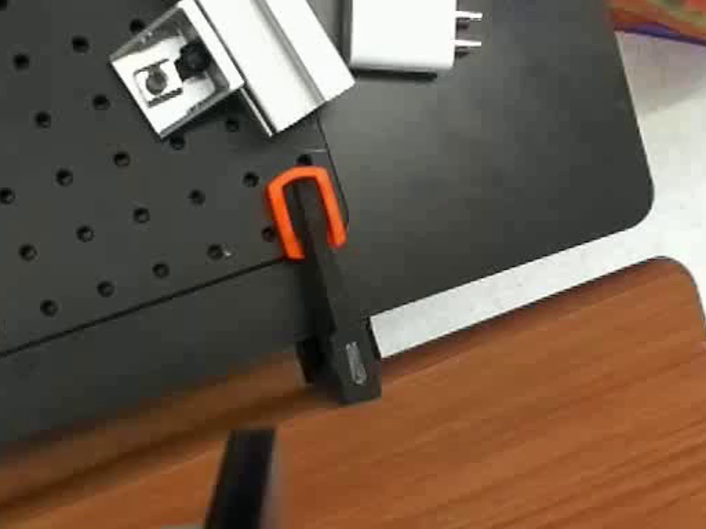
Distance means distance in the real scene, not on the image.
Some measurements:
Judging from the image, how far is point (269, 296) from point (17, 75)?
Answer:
About 14.3 cm, straight-line.
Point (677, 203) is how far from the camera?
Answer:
That's 140.0 cm.
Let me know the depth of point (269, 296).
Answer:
Point (269, 296) sits about 46.9 cm away.
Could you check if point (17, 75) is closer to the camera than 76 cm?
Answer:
yes
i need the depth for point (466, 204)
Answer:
The depth is 48.8 cm.
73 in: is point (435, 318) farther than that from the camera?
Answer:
no
